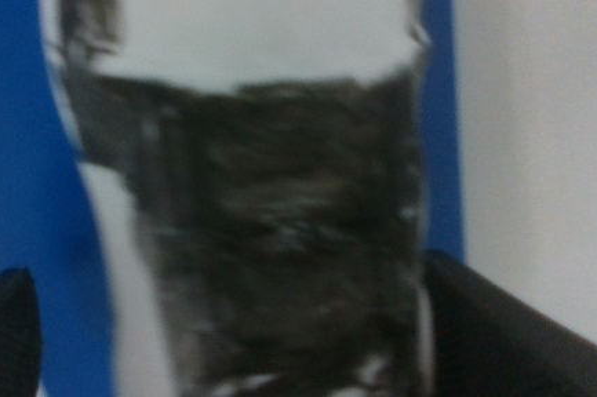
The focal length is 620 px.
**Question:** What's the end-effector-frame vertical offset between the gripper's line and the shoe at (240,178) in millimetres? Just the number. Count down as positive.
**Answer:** -35

